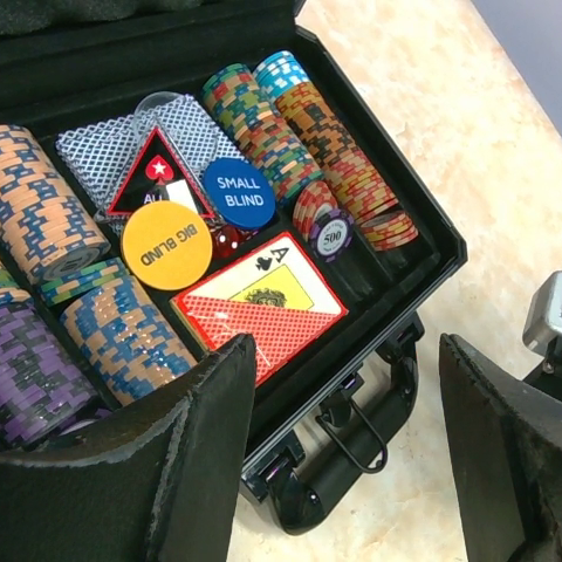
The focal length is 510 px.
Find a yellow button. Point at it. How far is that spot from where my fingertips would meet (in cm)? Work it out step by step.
Where the fingertips would meet: at (346, 346), depth ~ 14.9 cm
Yellow button: at (166, 245), depth ~ 26.6 cm
Ahead = object depth - fingertip depth = 26.6 - 14.9 = 11.7 cm
Right of the fingertips ~ -9.5 cm
Down from the fingertips ~ -3.8 cm
Straight-line distance = sqrt(ahead**2 + right**2 + down**2) = sqrt(11.7**2 + (-9.5)**2 + (-3.8)**2) = 15.5 cm
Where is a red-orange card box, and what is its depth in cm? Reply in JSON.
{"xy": [260, 303], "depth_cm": 29.2}
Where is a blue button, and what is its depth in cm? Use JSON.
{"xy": [238, 192], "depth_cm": 30.8}
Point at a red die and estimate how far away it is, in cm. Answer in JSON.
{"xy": [225, 239], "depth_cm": 29.6}
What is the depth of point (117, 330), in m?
0.227
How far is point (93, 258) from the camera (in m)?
0.248
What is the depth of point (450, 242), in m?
0.380
